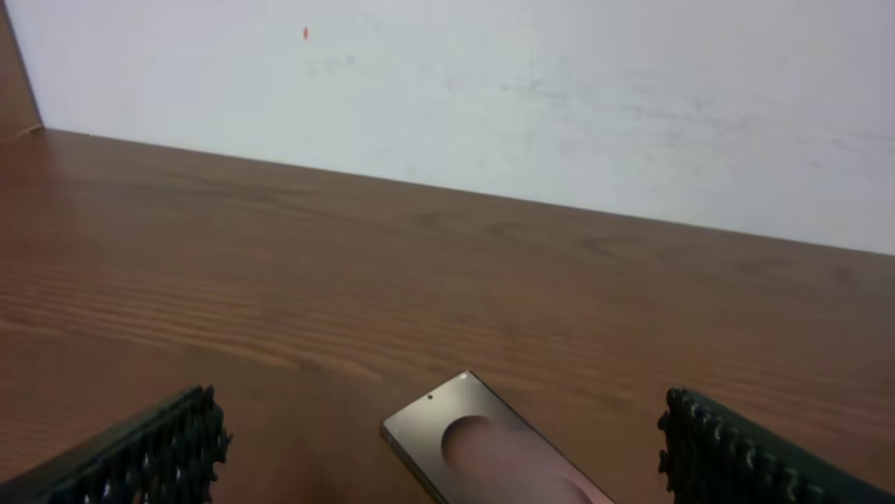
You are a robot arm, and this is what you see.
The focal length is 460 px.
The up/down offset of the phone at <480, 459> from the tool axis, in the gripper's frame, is 0.152 metres down.
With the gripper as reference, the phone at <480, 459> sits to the right.
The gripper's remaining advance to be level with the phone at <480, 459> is 0.113 metres.
